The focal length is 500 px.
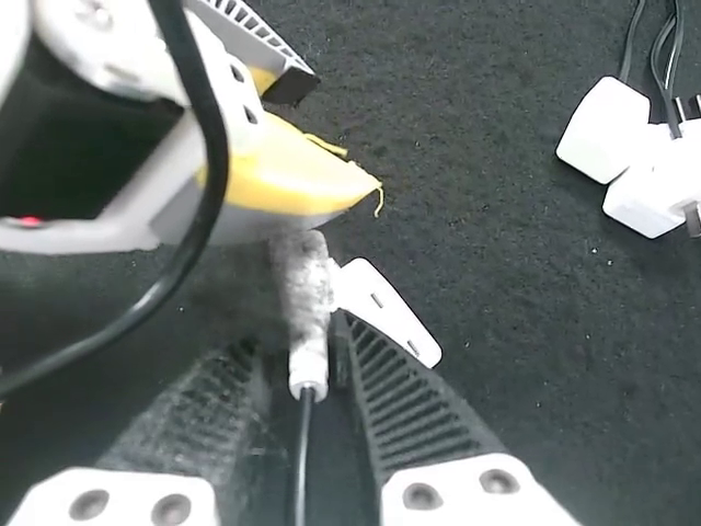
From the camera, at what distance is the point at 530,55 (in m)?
0.268

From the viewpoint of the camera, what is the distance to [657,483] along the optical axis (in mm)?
195

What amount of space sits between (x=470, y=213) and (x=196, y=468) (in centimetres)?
17.6

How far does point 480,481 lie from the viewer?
0.077 meters

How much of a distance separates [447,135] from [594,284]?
0.095m

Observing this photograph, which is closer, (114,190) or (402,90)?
(114,190)

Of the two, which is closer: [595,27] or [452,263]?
[452,263]

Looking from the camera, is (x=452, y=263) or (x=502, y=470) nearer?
(x=502, y=470)

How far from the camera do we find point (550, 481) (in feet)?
0.620

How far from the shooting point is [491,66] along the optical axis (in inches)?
10.24

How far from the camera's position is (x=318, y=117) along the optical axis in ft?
0.759

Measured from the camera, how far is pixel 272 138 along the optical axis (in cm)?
9.8

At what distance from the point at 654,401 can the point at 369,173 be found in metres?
0.154

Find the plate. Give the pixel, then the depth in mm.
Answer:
(389,312), 185 mm

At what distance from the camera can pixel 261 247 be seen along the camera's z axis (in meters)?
0.205

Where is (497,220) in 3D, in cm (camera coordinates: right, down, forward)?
(7.0, -1.6, 22.7)

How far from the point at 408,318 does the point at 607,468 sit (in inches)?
3.90

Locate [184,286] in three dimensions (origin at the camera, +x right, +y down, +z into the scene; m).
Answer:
(-0.062, 0.012, 0.195)
